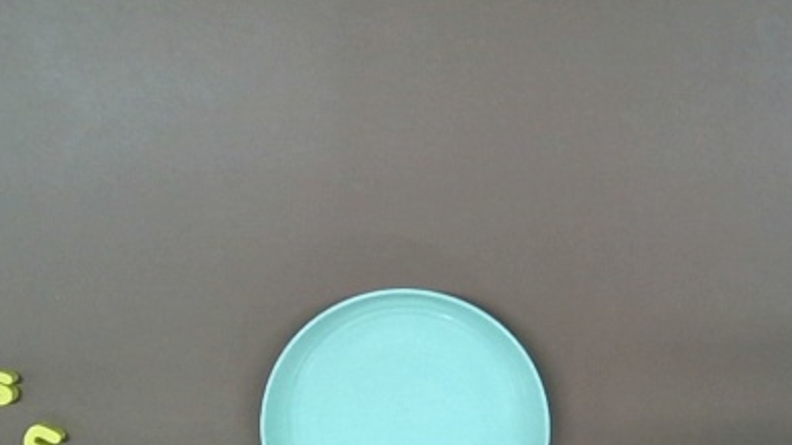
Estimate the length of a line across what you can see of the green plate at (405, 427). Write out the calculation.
Actual size ≈ 20.1 cm
Edges: (260, 428), (551, 428)
Apparent size = 551 - 260 = 291 px
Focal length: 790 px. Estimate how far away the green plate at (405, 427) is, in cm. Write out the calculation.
Distance = focal length * actual size / apparent size = 790 * 20.1 / 291 = 54.6 cm
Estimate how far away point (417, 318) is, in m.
0.547
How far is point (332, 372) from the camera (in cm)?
55.4
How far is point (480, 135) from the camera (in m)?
0.537
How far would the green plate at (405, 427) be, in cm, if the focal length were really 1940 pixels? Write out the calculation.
Distance = focal length * actual size / apparent size = 1940 * 20.1 / 291 = 134.0 cm
